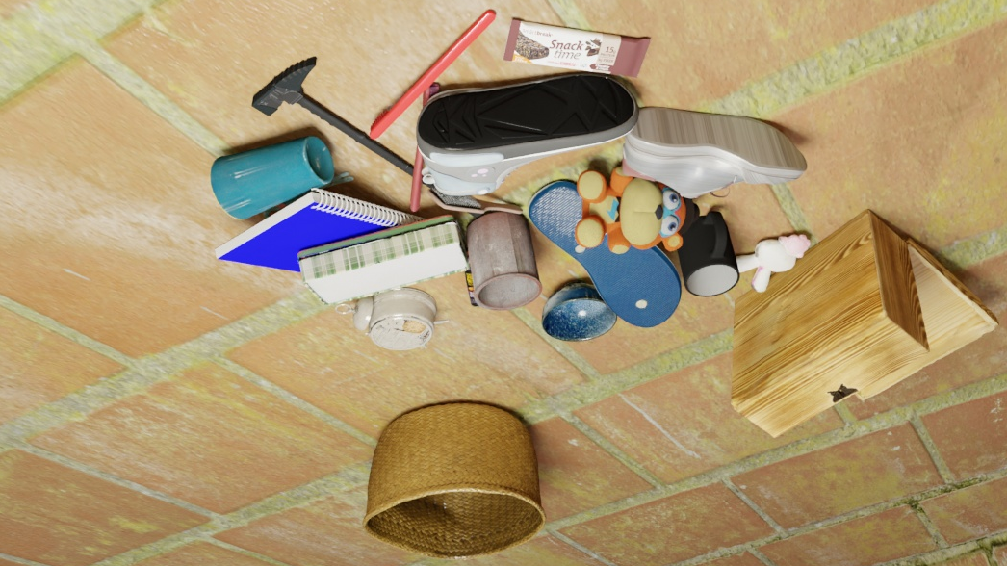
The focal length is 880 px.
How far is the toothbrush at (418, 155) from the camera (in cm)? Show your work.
Opposite edges: (433, 82), (411, 211)
Actual size parallel to the image plane ≈ 15.7 cm
Size in pixels = √((433 - 411)² + (211 - 82)²) = 131 px
Distance = focal length × actual size / size in pixels = 880 × 15.7 / 131 = 105.5 cm
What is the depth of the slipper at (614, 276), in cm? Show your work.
Opposite edges: (548, 183), (670, 317)
Actual size parallel to the image plane ≈ 25.4 cm
Size in pixels = √((670 - 548)² + (317 - 183)²) = 181 px
Distance = focal length × actual size / size in pixels = 880 × 25.4 / 181 = 123.5 cm
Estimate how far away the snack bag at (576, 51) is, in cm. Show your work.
Opposite edges: (507, 39), (644, 58)
Actual size parallel to the image plane ≈ 15.3 cm
Size in pixels = √((644 - 507)² + (58 - 39)²) = 138 px
Distance = focal length × actual size / size in pixels = 880 × 15.3 / 138 = 97.6 cm
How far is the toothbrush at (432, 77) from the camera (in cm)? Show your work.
Opposite edges: (369, 135), (495, 12)
Actual size parallel to the image plane ≈ 19.6 cm
Size in pixels = √((495 - 369)² + (135 - 12)²) = 176 px
Distance = focal length × actual size / size in pixels = 880 × 19.6 / 176 = 98.0 cm
